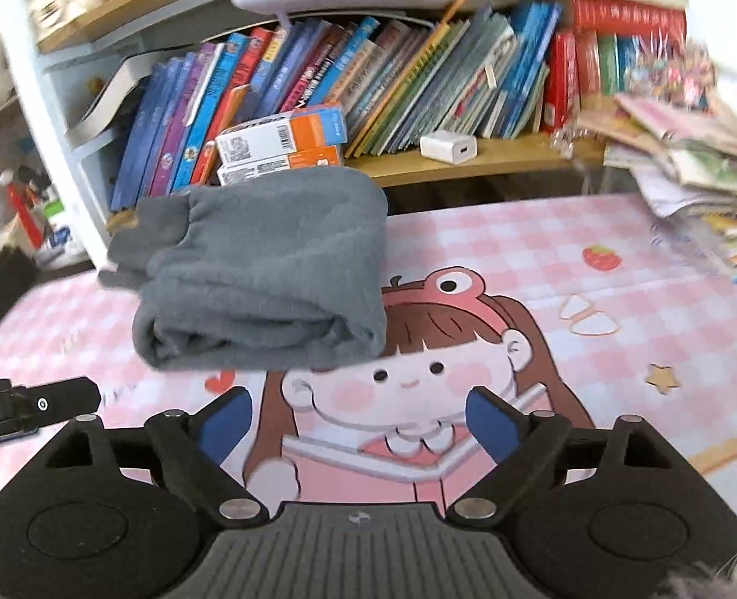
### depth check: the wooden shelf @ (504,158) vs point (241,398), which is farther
The wooden shelf @ (504,158), it's more distant.

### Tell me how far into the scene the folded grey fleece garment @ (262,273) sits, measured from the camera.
23.4 centimeters.

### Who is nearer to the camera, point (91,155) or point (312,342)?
Point (312,342), I think.

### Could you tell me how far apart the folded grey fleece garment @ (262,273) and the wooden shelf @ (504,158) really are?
Just about 31.0 centimeters.

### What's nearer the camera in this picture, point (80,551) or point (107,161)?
That would be point (80,551).

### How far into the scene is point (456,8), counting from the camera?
Estimated at 34.0 centimeters.

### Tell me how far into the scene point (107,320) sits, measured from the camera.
Approximately 35.9 centimeters.

